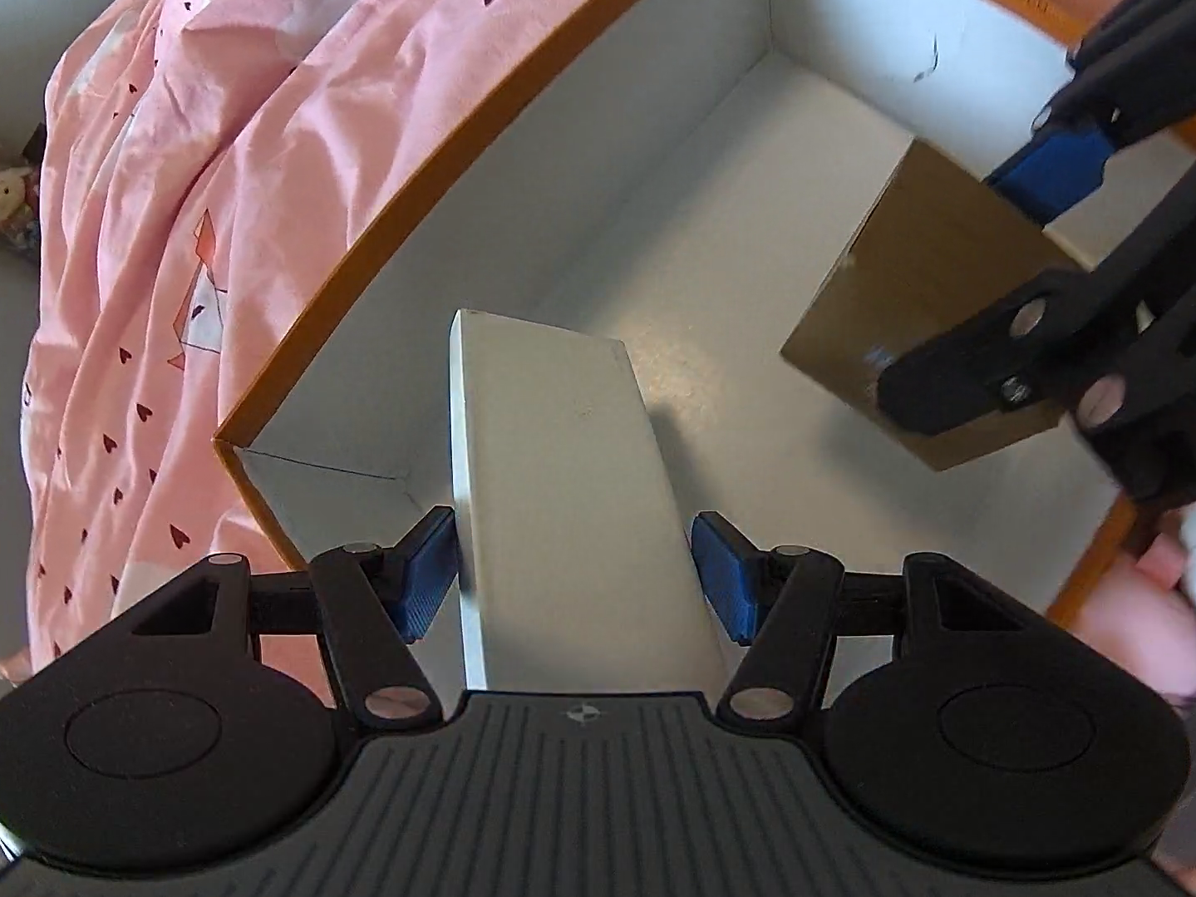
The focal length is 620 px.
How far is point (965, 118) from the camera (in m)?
0.219
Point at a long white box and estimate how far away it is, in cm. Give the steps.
Location: (563, 485)
Edge pixels: (455, 511), (674, 498)
Size in pixels = sqrt((674 - 455)^2 + (511 - 498)^2) = 219 px
Physical size ≈ 5.1 cm
Distance from the camera = focal length * physical size / size in pixels = 620 * 5.1 / 219 = 14.4 cm
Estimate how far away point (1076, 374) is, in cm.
7.3
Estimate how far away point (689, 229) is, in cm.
24.8
